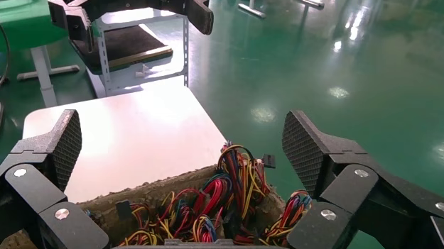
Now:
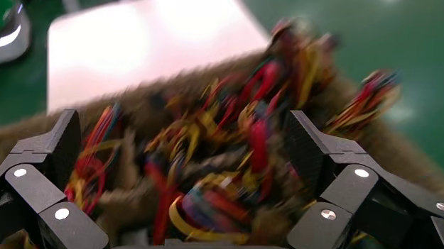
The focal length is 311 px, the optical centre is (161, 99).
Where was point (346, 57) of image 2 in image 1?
hidden
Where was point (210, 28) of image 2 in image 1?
[175, 129]
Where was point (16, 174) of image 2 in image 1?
on the gripper
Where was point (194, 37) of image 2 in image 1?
[160, 136]
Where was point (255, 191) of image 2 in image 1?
out of view
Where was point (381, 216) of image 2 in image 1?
on the gripper
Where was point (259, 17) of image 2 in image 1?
[222, 112]
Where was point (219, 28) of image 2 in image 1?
[183, 129]
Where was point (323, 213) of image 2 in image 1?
on the gripper
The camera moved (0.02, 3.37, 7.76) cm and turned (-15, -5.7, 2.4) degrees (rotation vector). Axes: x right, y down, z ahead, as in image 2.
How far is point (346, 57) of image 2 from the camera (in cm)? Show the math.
Match in image 1: hidden, so can't triangulate
Estimated depth ≈ 145.6 cm
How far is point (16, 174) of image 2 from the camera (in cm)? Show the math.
Match in image 1: it moves with the camera, so can't triangulate
Estimated depth ≈ 9.6 cm
